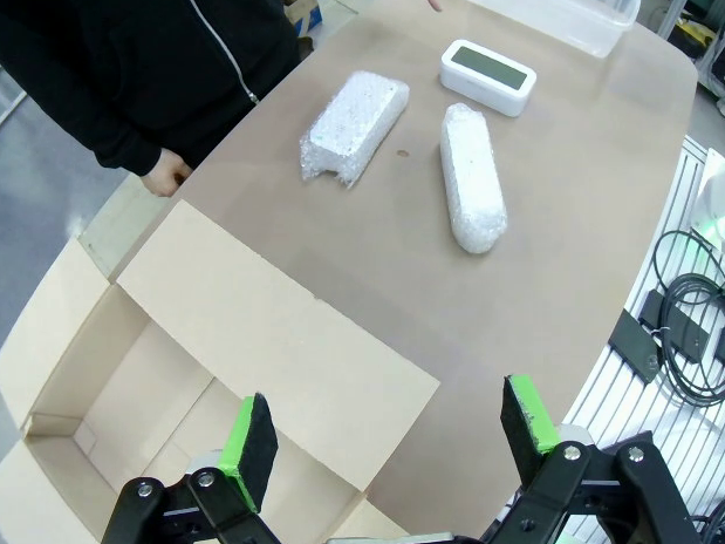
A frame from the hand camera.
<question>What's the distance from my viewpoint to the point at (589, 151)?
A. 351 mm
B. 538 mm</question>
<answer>B.</answer>
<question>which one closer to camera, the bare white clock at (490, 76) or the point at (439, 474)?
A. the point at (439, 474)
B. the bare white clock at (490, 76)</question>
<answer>A.</answer>
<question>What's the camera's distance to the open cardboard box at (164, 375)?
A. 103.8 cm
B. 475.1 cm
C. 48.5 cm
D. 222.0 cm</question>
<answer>C.</answer>
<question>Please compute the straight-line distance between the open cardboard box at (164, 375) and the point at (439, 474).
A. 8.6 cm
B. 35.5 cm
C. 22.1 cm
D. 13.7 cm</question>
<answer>B.</answer>
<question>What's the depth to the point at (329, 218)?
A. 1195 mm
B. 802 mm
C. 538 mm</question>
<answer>C.</answer>
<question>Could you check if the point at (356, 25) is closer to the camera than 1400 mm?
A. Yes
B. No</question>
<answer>A.</answer>
